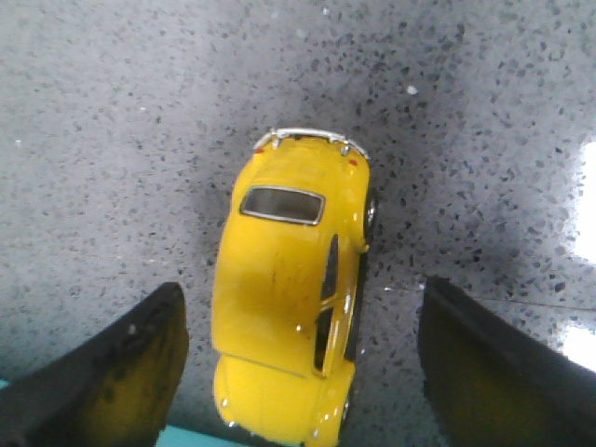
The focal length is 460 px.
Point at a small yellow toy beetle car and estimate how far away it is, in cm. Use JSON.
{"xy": [296, 237], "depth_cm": 13.2}
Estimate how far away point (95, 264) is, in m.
0.208
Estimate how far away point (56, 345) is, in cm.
22.2
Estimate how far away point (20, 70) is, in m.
0.214
